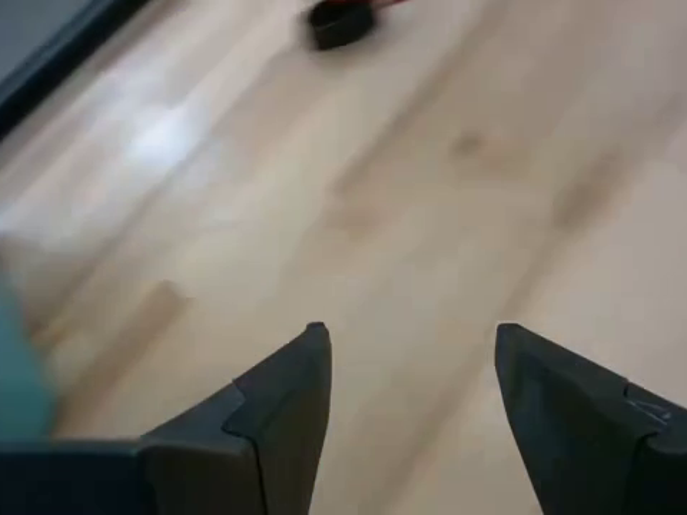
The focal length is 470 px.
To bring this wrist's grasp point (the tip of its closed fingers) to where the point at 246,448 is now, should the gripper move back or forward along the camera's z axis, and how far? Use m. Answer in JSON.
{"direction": "back", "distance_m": 0.052}

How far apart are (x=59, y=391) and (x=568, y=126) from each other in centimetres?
31.5

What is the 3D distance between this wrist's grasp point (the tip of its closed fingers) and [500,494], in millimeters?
128

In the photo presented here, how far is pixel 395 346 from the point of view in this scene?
0.23m

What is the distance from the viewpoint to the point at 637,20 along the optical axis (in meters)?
0.26

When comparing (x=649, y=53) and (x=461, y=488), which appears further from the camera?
(x=649, y=53)

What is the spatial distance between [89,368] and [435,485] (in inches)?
7.63

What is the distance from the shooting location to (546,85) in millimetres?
260

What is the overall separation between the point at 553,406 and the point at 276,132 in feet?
0.82

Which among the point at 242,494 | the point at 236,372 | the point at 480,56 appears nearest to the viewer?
the point at 242,494

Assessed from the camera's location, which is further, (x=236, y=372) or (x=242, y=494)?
(x=236, y=372)

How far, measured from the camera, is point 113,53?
1.155 feet

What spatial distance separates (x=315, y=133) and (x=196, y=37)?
0.13 meters

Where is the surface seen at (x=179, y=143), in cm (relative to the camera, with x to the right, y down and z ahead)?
(-10.5, -7.3, 30.6)

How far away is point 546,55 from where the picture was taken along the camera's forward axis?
0.879 ft

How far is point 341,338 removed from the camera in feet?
0.77

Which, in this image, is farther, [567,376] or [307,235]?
[307,235]

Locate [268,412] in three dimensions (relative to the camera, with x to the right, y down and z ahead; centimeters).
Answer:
(-1.0, 2.2, 6.6)

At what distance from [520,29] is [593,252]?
0.15m

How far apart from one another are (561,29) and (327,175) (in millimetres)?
168

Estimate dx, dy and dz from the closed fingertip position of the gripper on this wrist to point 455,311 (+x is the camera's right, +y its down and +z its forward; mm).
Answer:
(38, 6, 118)

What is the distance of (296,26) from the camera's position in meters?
0.32

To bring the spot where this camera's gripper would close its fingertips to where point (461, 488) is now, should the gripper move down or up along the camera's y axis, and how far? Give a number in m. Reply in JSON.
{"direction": "down", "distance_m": 0.081}

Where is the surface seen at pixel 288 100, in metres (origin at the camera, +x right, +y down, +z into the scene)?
(-0.035, -0.100, 0.299)

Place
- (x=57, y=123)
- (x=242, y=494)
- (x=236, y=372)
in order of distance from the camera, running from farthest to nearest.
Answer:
1. (x=57, y=123)
2. (x=236, y=372)
3. (x=242, y=494)

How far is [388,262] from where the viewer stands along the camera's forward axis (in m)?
0.24

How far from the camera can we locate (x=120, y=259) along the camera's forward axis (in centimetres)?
28.3
